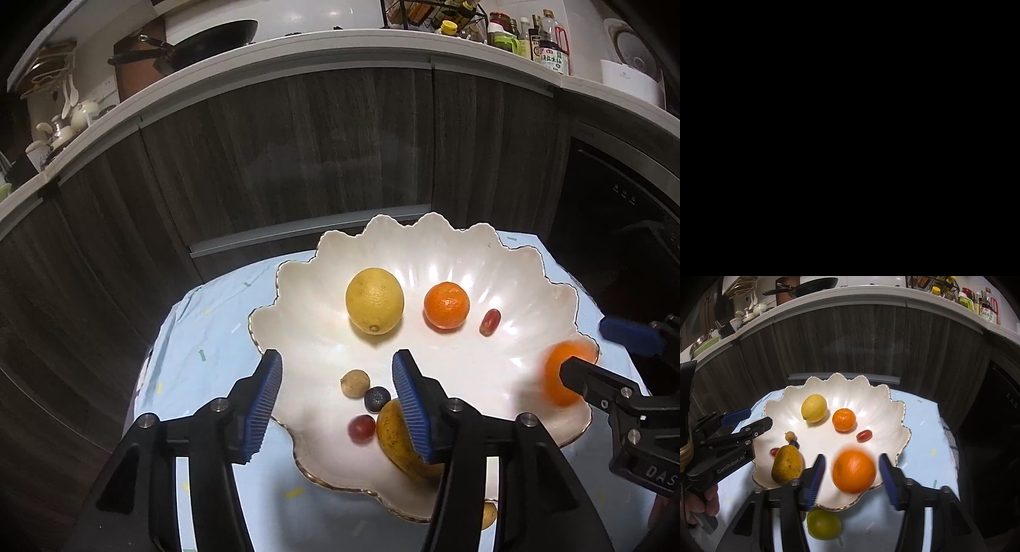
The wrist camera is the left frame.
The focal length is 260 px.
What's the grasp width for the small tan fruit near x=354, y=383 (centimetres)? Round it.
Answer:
2 cm
